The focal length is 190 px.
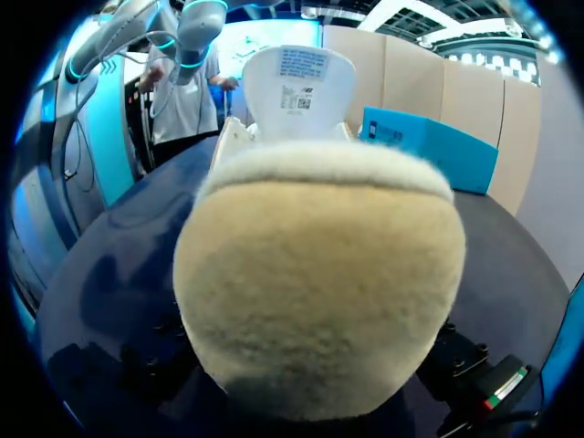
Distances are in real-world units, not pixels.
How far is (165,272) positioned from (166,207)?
145 mm

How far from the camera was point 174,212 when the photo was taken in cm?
23.1

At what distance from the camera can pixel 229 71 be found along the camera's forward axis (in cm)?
122.3

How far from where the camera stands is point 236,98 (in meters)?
1.608

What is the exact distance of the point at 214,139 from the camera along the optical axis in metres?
0.709

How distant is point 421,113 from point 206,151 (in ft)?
7.204

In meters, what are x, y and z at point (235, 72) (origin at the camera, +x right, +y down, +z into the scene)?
(-0.616, -1.357, 1.236)

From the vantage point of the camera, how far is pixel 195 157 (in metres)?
0.473

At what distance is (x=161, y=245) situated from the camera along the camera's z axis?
0.174 m

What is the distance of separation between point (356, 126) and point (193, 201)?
193.4cm

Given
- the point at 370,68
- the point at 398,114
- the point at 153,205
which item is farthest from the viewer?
the point at 370,68

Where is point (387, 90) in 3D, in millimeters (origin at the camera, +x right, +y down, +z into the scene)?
(855, -1388, 1505)

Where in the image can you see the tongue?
[301, 72]

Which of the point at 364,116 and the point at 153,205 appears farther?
the point at 364,116

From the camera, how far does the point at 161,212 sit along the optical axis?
229mm

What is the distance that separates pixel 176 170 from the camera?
0.386m

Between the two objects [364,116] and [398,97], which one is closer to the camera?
[364,116]

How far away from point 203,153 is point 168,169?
13.6 centimetres
